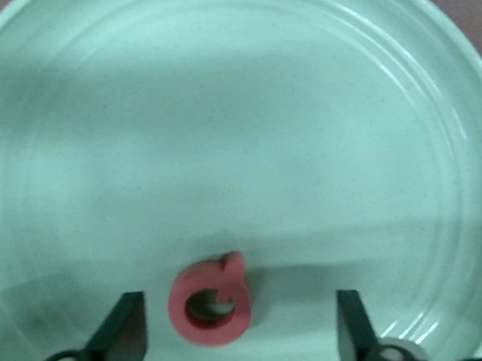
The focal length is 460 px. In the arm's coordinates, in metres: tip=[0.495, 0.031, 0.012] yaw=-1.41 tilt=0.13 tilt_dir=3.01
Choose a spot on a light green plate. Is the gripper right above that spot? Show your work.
Light green plate: at (244, 14)
Spot straight below the gripper: (242, 297)
Error right in the picture ≈ 0.003 m
Error up in the picture ≈ 0.103 m
Picture right, in the arm's axes = (cos(yaw), sin(yaw)) = (cos(-1.41), sin(-1.41)) = (0.160, -0.987)
Picture up, in the arm's axes = (-sin(yaw), cos(yaw)) = (0.987, 0.160)
Move = error right × picture right + error up × picture up = 0.003 × (0.160, -0.987) + 0.103 × (0.987, 0.160) = (0.102, 0.014) m
Target = tip + move = (0.495, 0.031) + (0.102, 0.014) = (0.597, 0.045) m
Distance to move = √(0.102² + 0.014²) = 0.103 m
Lined up (within 0.02 m)? 0.103 ≥ 0.02, so no
